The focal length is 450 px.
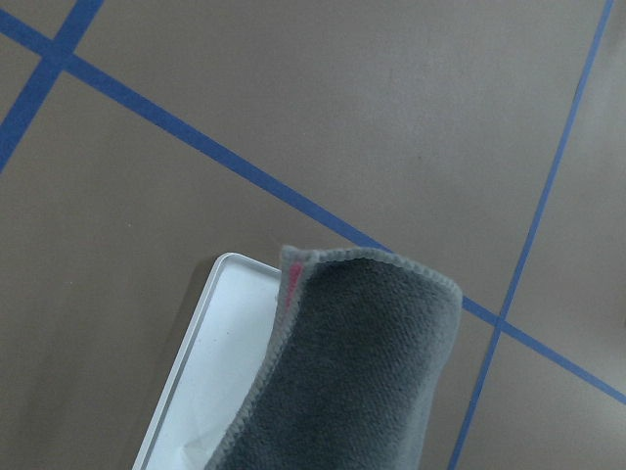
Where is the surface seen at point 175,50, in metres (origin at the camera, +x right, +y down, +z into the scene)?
(-0.078, -0.106, 0.257)

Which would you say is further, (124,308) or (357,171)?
(357,171)

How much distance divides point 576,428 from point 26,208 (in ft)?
1.877

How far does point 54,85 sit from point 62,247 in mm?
81

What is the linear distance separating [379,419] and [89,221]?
176 millimetres

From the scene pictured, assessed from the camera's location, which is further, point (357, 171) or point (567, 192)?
point (567, 192)

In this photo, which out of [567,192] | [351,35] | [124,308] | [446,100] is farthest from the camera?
[567,192]

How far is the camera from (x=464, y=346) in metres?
0.401

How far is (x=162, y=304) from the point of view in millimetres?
262

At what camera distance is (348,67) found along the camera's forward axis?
31.9 centimetres

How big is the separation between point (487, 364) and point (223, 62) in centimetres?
34.3

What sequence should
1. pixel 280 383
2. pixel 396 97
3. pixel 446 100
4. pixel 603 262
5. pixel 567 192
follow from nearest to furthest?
1. pixel 280 383
2. pixel 396 97
3. pixel 446 100
4. pixel 567 192
5. pixel 603 262

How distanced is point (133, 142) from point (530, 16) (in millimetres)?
380

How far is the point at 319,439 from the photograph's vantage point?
0.170 meters

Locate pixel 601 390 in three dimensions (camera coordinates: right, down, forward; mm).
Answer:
(340, 180, 535)

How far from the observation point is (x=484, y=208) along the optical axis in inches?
15.90

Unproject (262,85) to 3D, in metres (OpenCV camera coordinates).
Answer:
(-0.032, -0.095, 0.286)

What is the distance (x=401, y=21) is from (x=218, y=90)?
0.160 meters

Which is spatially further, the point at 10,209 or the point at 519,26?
the point at 519,26

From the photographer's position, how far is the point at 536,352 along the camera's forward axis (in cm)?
45.9

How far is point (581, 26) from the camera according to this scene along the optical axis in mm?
467

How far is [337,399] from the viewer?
17.2cm

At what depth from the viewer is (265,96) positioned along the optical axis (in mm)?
287
